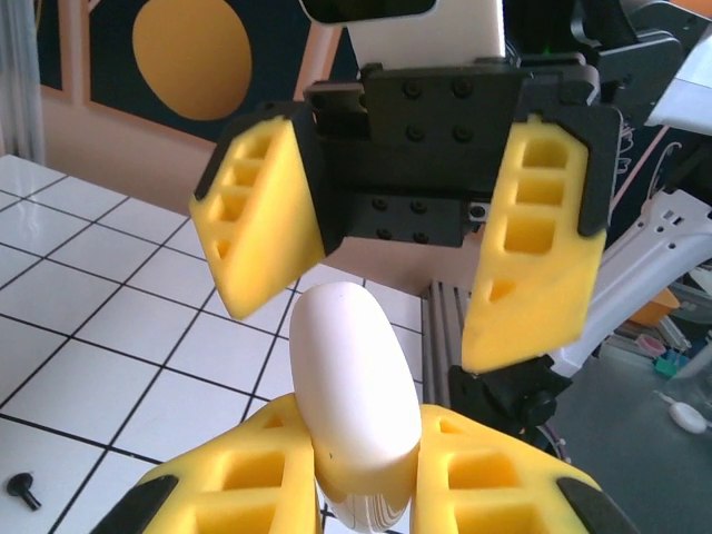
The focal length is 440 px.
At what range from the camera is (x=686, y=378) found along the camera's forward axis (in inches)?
29.30

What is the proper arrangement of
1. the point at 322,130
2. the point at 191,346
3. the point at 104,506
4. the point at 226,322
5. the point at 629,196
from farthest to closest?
the point at 629,196, the point at 226,322, the point at 191,346, the point at 104,506, the point at 322,130

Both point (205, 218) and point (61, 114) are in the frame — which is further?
point (61, 114)

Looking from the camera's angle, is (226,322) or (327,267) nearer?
(226,322)

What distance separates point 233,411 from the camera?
0.450m

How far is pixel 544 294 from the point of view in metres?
0.095

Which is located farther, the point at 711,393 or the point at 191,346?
the point at 711,393

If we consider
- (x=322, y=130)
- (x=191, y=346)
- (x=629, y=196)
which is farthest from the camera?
(x=629, y=196)

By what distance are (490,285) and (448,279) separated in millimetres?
709

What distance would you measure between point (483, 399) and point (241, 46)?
0.576 meters

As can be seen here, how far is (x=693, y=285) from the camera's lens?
3.647 ft

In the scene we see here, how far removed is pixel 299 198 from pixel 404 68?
0.184ft

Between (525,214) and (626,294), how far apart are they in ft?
1.190

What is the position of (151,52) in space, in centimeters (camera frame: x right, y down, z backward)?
(-29.8, -31.9, -64.2)

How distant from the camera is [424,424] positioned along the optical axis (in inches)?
3.16

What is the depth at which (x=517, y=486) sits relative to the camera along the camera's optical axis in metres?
0.063

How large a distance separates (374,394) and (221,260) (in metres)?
0.067

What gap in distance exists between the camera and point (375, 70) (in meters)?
0.148

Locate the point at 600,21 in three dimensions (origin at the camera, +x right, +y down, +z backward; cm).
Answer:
(11.3, -11.3, -19.9)

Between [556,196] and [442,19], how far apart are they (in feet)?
0.219

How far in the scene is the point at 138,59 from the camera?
25.52 inches

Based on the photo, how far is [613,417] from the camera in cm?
63.7

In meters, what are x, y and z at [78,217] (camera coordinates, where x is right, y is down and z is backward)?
(-0.390, -0.074, -0.617)
